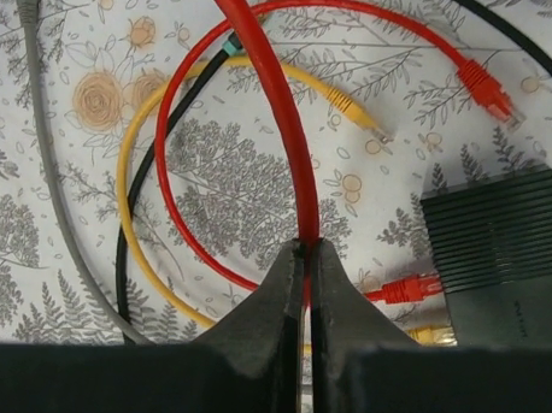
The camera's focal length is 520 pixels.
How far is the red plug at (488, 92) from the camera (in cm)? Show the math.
True span ~ 3.6 cm
Edge pixels: (462, 66), (512, 116)
Span in the image = sqrt((512 - 462)**2 + (116 - 66)**2) = 71 px
Depth = focal length * true span / span in the image = 520 * 3.6 / 71 = 26.4 cm
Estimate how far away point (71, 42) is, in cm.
34.7
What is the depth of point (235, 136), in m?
0.320
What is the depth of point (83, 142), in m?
0.352
